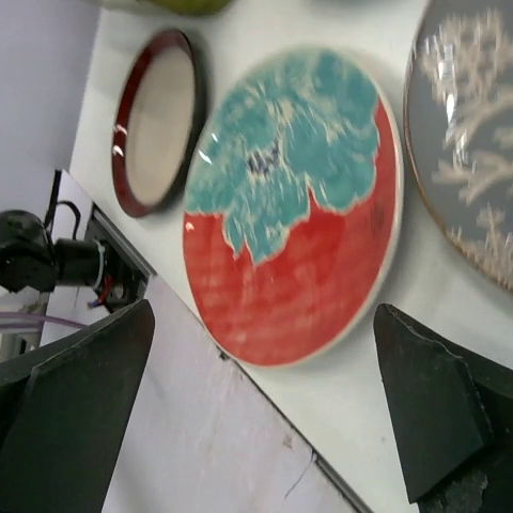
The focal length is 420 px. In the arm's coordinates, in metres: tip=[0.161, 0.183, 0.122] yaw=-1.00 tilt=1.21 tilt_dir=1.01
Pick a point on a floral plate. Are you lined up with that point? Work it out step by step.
Floral plate: at (294, 200)
Where the gripper would land, going straight down: (426, 312)
Error right in the picture ~ -0.091 m
Error up in the picture ~ 0.079 m
Picture right, in the arm's axes = (cos(yaw), sin(yaw)) = (cos(-1.00), sin(-1.00)) = (0.540, -0.841)
Picture up, in the arm's axes = (-sin(yaw), cos(yaw)) = (0.841, 0.540)
Move = error right * picture right + error up * picture up = -0.091 * (0.540, -0.841) + 0.079 * (0.841, 0.540) = (0.017, 0.119) m
New position = tip + move = (0.161, 0.183) + (0.017, 0.119) = (0.178, 0.302) m
Distance to move = sqrt(0.017**2 + 0.119**2) = 0.120 m
Lined up (within 0.02 m)? 0.120 >= 0.02, so no
